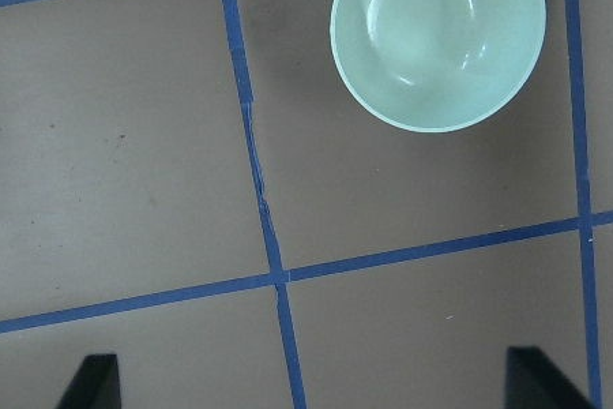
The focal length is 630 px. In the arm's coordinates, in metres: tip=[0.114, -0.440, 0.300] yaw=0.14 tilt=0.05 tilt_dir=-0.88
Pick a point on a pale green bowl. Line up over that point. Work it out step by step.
Pale green bowl: at (439, 10)
Spot straight below the gripper: (267, 150)
Error right in the picture ~ 0.123 m
Error up in the picture ~ 0.098 m
Picture right, in the arm's axes = (cos(yaw), sin(yaw)) = (cos(0.14), sin(0.14)) = (0.990, 0.140)
Picture up, in the arm's axes = (-sin(yaw), cos(yaw)) = (-0.140, 0.990)
Move = error right * picture right + error up * picture up = 0.123 * (0.990, 0.140) + 0.098 * (-0.140, 0.990) = (0.108, 0.114) m
Target = tip + move = (0.114, -0.440) + (0.108, 0.114) = (0.222, -0.326) m
Length of the move = sqrt(0.108**2 + 0.114**2) = 0.157 m
Lined up before moving (within 0.02 m)? 0.157 >= 0.02, so no
